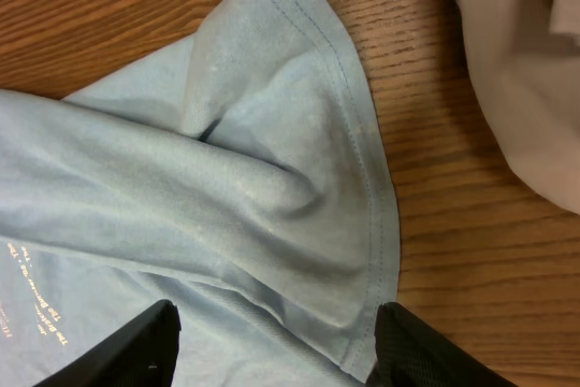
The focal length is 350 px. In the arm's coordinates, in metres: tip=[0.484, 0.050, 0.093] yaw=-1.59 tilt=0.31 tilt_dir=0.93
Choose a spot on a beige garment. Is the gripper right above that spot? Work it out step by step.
Beige garment: pixel (545, 71)
Spot straight below the gripper: (321, 217)
Offset right in the image ≈ 0.069 m
Offset up in the image ≈ 0.066 m
Image right, in the arm's axes = (cos(yaw), sin(yaw)) = (cos(-1.59), sin(-1.59)) = (-0.019, -1.000)
Image up, in the arm's axes = (-sin(yaw), cos(yaw)) = (1.000, -0.019)
Move = offset right * image right + offset up * image up = 0.069 * (-0.019, -1.000) + 0.066 * (1.000, -0.019) = (0.065, -0.070) m
Goal = tip + move = (0.484, 0.050) + (0.065, -0.070) = (0.549, -0.020) m
Distance to move = sqrt(0.065^2 + (-0.070)^2) = 0.096 m
Lined up (within 0.02 m)? 0.096 >= 0.02, so no
